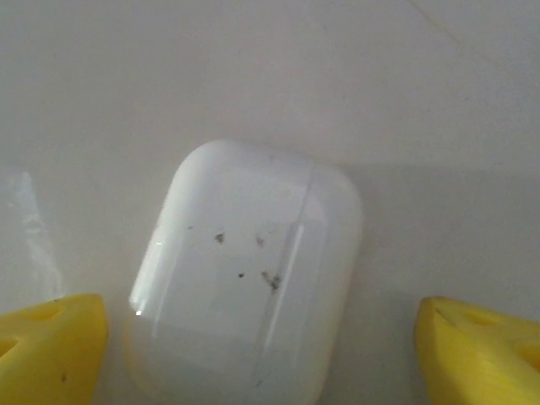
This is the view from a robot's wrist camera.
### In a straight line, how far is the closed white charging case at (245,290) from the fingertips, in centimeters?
Roughly 1.4 centimeters

